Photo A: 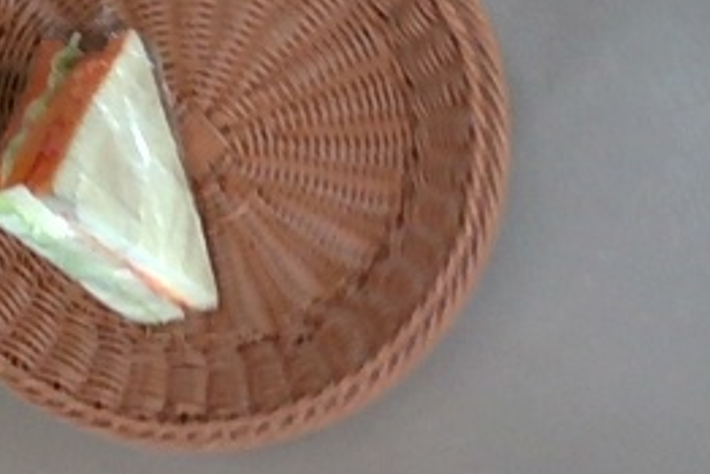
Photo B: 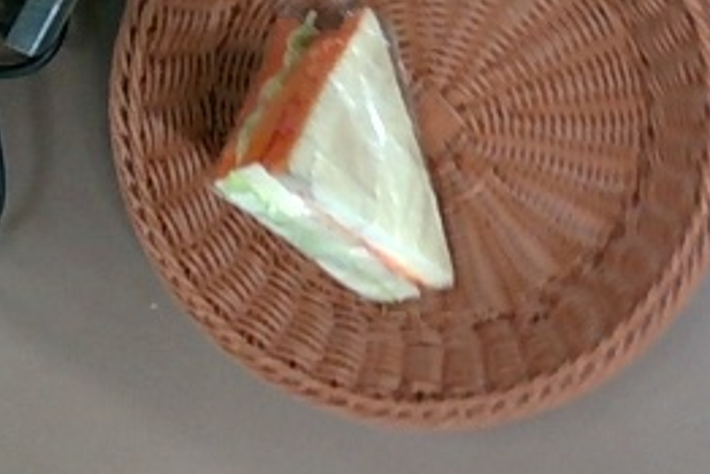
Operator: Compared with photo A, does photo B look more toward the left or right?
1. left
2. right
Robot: 1. left
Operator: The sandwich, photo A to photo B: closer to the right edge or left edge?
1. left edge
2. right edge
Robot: 2. right edge
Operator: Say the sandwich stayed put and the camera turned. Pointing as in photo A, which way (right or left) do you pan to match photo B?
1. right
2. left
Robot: 2. left
